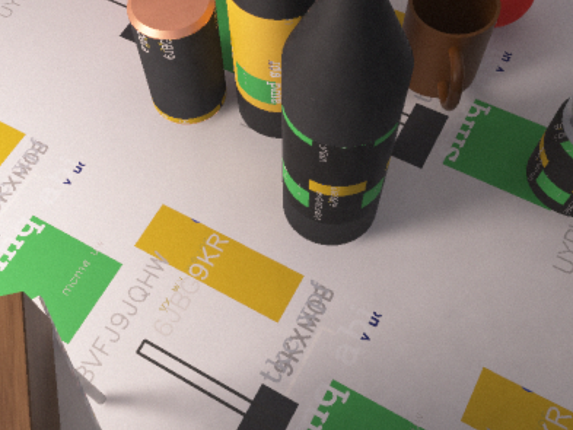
- The can at (x=180, y=45) is how far from the camera?
- about 51.1 centimeters
- Compute the depth of the mug at (x=454, y=13) in camera coordinates.
- about 62.0 centimeters
- Report the depth value at the bottle at (x=346, y=72).
- about 37.7 centimeters
